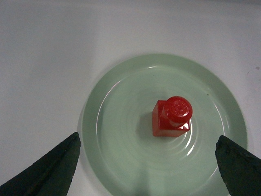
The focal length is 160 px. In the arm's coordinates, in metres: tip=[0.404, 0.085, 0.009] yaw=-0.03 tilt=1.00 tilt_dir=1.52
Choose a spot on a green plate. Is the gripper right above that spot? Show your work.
Green plate: pixel (123, 162)
Where the gripper would land: (139, 157)
Error right in the picture ≈ -0.018 m
Error up in the picture ≈ -0.007 m
Picture right, in the arm's axes = (cos(yaw), sin(yaw)) = (cos(-0.03), sin(-0.03)) = (1.000, -0.030)
Picture up, in the arm's axes = (-sin(yaw), cos(yaw)) = (0.030, 1.000)
Move = error right · picture right + error up · picture up = -0.018 · (1.000, -0.030) + (-0.007) · (0.030, 1.000) = (-0.018, -0.006) m
Goal = tip + move = (0.404, 0.085) + (-0.018, -0.006) = (0.386, 0.079) m
Length of the move = √((-0.018)² + (-0.006)²) = 0.019 m
Lined up (within 0.02 m)? 0.019 < 0.02, so yes
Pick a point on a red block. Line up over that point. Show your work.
Red block: pixel (171, 117)
Where the gripper would land: (139, 157)
Error right in the picture ≈ 0.026 m
Error up in the picture ≈ 0.028 m
Picture right, in the arm's axes = (cos(yaw), sin(yaw)) = (cos(-0.03), sin(-0.03)) = (1.000, -0.030)
Picture up, in the arm's axes = (-sin(yaw), cos(yaw)) = (0.030, 1.000)
Move = error right · picture right + error up · picture up = 0.026 · (1.000, -0.030) + 0.028 · (0.030, 1.000) = (0.027, 0.027) m
Goal = tip + move = (0.404, 0.085) + (0.027, 0.027) = (0.431, 0.112) m
Length of the move = √(0.027² + 0.027²) = 0.038 m
Lined up before the move (within 0.02 m)? 0.038 ≥ 0.02, so no
